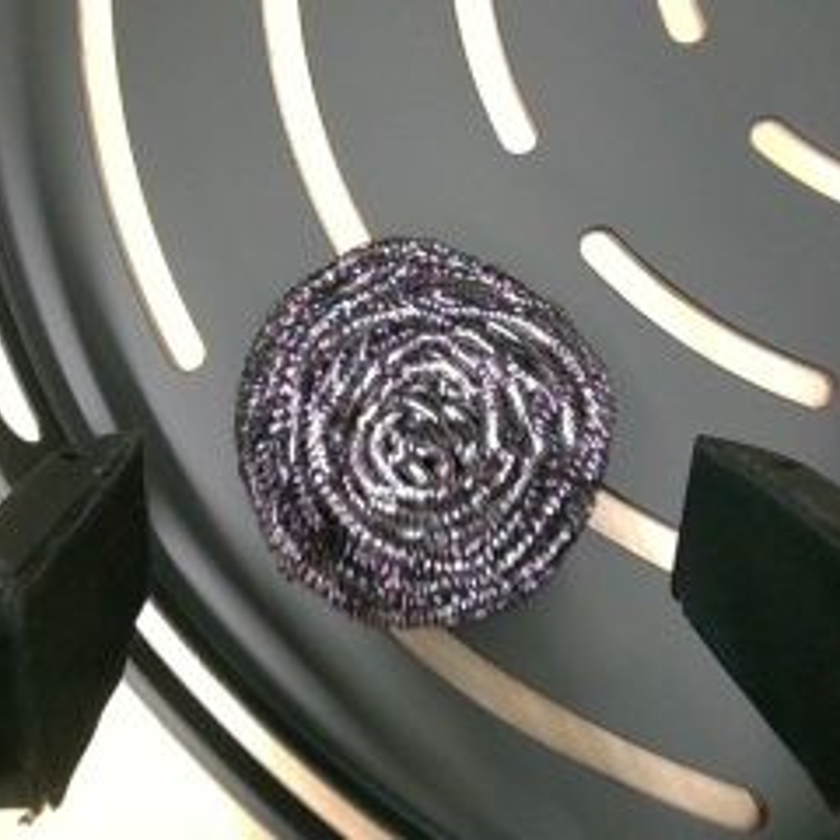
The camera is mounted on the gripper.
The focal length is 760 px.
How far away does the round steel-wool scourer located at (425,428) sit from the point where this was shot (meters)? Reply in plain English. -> The distance between the lens and the round steel-wool scourer located at (425,428) is 0.111 m.
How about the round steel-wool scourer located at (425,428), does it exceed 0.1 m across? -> No
